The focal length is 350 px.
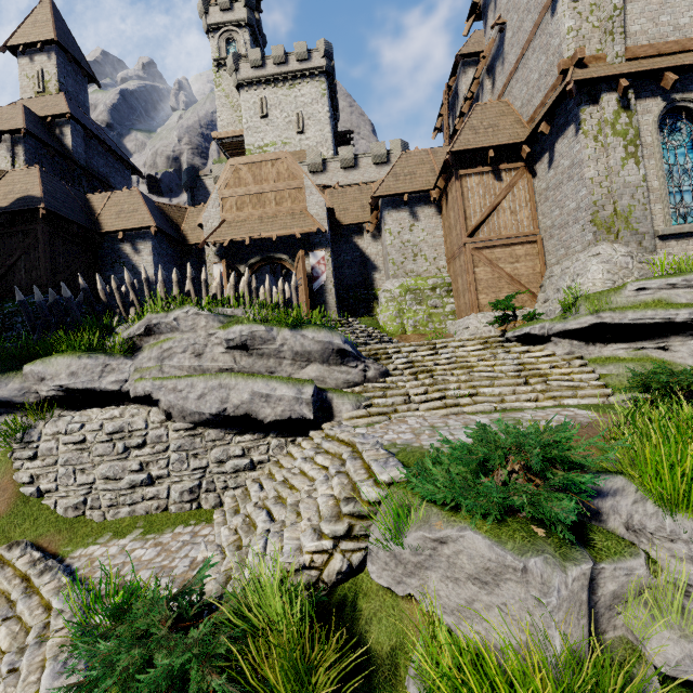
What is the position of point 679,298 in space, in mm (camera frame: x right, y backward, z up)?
(8761, -9117, 1268)

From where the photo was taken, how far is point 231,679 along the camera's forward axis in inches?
127

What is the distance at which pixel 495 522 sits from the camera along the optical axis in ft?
11.0

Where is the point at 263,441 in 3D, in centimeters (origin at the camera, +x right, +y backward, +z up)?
(-224, -937, -256)

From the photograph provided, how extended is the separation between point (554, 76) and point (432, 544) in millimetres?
15750

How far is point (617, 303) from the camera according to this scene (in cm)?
971

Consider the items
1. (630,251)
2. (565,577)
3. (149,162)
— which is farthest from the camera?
(149,162)

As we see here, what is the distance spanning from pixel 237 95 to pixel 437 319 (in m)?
42.0

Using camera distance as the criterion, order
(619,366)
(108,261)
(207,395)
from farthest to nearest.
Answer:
1. (108,261)
2. (619,366)
3. (207,395)

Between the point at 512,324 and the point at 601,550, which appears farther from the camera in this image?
the point at 512,324

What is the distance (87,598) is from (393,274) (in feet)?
50.5

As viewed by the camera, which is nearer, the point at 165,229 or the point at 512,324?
the point at 512,324

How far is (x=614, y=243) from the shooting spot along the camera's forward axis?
35.7 ft

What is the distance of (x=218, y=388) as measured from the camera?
868cm

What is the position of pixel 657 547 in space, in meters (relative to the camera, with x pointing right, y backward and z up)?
(3.02, -3.37, -1.95)

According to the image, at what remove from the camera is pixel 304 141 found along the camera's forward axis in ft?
126

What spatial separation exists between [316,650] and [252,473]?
21.4ft

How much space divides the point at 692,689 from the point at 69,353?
515 inches

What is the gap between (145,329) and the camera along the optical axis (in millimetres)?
9688

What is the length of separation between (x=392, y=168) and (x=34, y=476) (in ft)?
61.7

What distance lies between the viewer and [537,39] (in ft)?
42.5

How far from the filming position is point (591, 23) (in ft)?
37.2

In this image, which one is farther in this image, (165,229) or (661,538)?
(165,229)
